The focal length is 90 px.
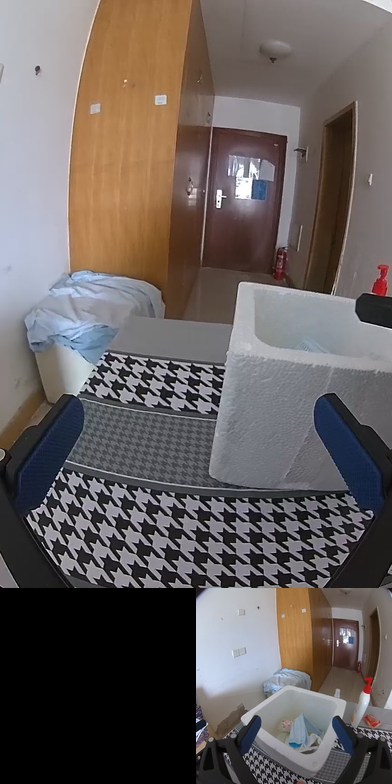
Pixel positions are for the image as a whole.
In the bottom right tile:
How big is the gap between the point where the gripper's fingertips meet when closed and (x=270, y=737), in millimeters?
58

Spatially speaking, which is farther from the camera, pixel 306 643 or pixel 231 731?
pixel 306 643

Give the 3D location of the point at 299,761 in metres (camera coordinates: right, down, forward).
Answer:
(0.006, 0.097, 0.091)

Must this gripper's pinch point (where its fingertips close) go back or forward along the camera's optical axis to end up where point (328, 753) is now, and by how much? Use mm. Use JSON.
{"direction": "back", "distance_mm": 32}

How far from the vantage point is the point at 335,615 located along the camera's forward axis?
2.511m

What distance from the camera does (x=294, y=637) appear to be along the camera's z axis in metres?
1.286

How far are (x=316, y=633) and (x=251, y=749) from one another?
5.105 feet

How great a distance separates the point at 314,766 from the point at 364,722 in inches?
13.63

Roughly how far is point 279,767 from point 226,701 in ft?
3.275

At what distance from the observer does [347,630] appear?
256.5 cm

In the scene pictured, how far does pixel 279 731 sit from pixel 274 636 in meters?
1.440

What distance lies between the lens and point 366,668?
80.93 inches

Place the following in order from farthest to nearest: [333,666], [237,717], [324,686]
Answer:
[333,666], [324,686], [237,717]

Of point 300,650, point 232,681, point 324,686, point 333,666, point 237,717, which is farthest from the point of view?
point 333,666

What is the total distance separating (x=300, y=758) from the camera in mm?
94

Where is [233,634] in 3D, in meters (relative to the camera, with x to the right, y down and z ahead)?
(-0.685, -0.594, 0.745)

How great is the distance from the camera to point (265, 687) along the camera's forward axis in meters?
1.275

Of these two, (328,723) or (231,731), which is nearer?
(328,723)

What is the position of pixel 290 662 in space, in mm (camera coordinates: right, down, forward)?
(-68, -392, 1532)

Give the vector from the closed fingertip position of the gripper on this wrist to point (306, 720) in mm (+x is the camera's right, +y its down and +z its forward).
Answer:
(26, 45, 97)

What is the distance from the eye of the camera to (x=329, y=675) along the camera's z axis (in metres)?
2.716

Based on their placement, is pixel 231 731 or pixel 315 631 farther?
pixel 315 631

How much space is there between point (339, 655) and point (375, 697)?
2405 mm

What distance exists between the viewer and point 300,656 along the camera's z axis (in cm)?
138.1

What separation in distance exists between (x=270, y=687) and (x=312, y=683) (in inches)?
26.39

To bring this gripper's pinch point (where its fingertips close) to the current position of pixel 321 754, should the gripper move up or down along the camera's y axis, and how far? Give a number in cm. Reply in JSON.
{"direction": "down", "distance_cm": 4.9}

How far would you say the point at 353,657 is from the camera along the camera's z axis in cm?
291.3
